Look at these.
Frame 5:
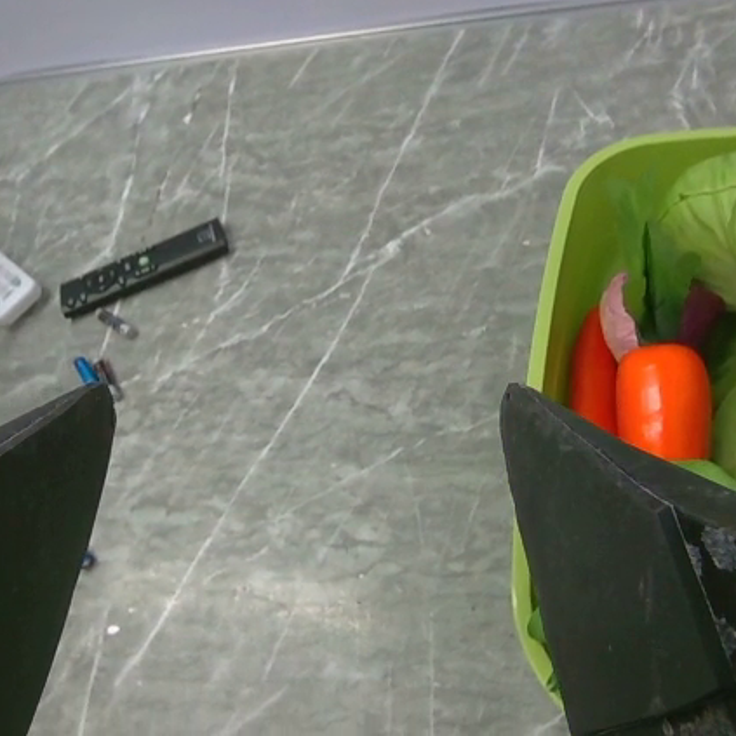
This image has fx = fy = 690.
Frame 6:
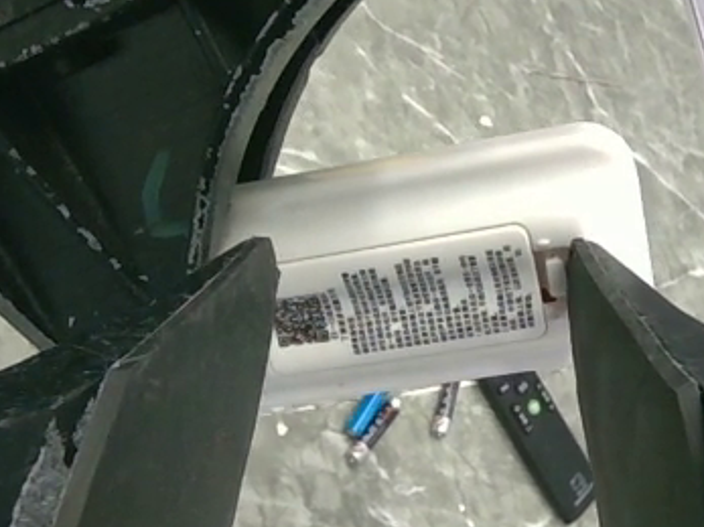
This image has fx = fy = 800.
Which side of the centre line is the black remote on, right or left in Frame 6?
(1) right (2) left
(1) right
